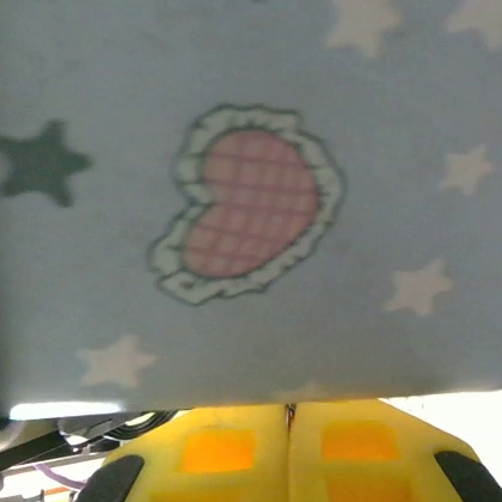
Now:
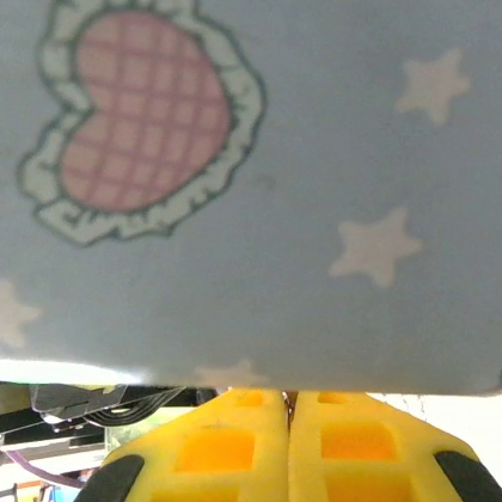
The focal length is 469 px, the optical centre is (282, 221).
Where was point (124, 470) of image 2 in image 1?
on the gripper
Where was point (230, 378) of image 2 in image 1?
moved
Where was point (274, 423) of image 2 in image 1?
moved
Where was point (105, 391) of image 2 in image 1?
hidden
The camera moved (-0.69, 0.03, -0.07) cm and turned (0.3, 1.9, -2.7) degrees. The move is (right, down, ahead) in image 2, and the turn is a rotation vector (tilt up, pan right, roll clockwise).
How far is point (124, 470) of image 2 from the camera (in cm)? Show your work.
Same point in image 1: it moves with the camera, so can't triangulate
Estimated depth ≈ 6.1 cm
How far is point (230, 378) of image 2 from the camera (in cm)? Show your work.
Same point in image 1: it moved, so can't triangulate
Estimated depth ≈ 4.3 cm
